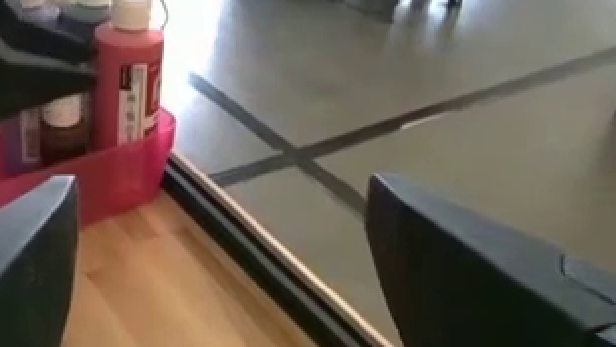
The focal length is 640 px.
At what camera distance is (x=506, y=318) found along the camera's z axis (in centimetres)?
7.9

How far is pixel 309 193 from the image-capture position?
78.62 inches

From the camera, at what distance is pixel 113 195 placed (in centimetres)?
45.9

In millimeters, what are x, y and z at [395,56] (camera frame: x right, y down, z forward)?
(375, -526, 2969)

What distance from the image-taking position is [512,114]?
2.665 m

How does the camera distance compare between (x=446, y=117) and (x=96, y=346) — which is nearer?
(x=96, y=346)

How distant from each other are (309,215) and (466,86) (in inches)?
47.70

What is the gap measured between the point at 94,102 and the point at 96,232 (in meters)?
0.095

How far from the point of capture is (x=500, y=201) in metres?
2.149

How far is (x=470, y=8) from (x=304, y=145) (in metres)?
1.856

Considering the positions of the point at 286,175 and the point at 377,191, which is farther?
the point at 286,175

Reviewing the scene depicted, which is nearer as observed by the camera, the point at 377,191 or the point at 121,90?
the point at 377,191

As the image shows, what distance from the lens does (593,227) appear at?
2120mm

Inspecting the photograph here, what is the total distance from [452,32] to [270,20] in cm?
90.4

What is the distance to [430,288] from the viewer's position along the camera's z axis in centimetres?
9.3

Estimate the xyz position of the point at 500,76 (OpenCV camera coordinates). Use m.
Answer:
(0.807, -0.428, 2.961)

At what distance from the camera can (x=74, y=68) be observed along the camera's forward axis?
1.199ft

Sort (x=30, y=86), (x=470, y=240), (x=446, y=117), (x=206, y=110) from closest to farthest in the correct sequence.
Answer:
1. (x=470, y=240)
2. (x=30, y=86)
3. (x=206, y=110)
4. (x=446, y=117)

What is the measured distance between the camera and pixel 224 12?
10.272 ft

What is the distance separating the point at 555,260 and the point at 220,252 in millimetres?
398

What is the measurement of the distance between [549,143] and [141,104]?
2.287m

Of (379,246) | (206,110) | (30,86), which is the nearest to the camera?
(379,246)

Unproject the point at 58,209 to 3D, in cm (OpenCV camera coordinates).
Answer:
(-3.5, 0.5, 8.7)
